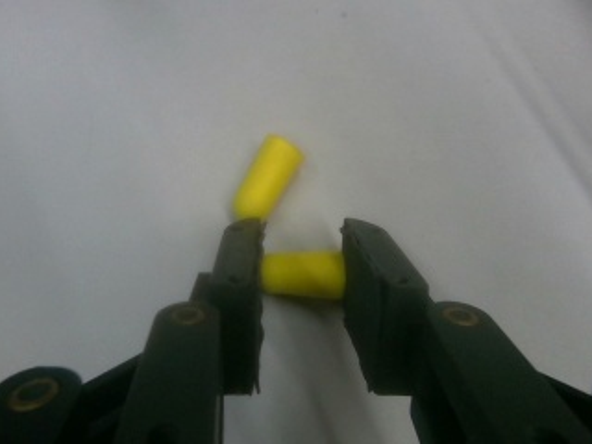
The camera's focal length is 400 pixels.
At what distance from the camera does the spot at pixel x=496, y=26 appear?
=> 14cm
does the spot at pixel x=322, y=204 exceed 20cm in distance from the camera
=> no
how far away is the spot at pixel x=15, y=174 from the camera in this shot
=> 11cm
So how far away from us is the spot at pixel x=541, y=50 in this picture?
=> 14cm
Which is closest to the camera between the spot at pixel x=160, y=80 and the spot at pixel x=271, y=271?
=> the spot at pixel x=271, y=271
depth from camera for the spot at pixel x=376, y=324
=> 7cm
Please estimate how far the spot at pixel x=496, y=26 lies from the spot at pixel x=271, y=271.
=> 12cm
